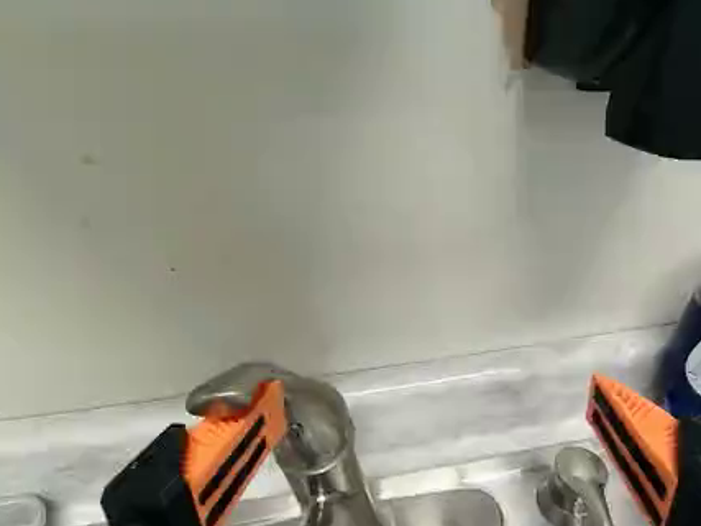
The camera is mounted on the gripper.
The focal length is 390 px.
Which one is less deep in the scene, the surface at [335, 138] or the surface at [94, 365]? Tell me briefly.
Answer:
The surface at [335, 138] is closest.
Which one is less deep in the scene, the surface at [478, 492] or the surface at [45, 176]? Tell me briefly.
Answer:
The surface at [45, 176] is closest.
Which one is less deep in the scene, the surface at [219, 326] or the surface at [347, 109]? Tell me briefly.
Answer:
The surface at [347, 109] is closest.
